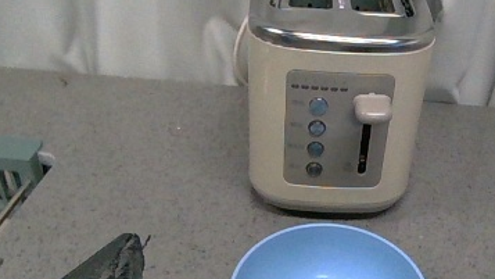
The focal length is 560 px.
Operator: What's the remaining forward stroke to the cream toaster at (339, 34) (centimetres)?
Robot: Around 32.8 cm.
